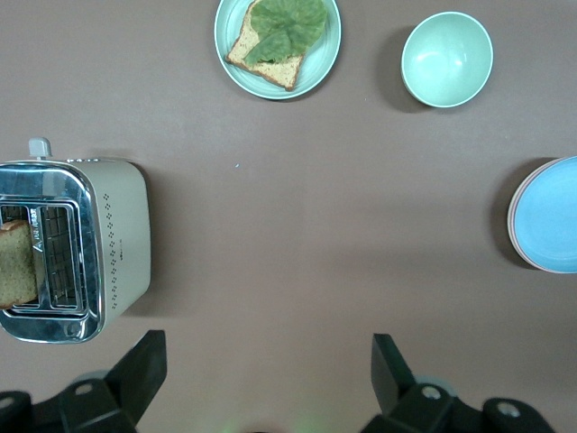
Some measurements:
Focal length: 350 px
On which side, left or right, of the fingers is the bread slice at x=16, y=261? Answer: left
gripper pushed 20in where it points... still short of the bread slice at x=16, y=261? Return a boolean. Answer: false
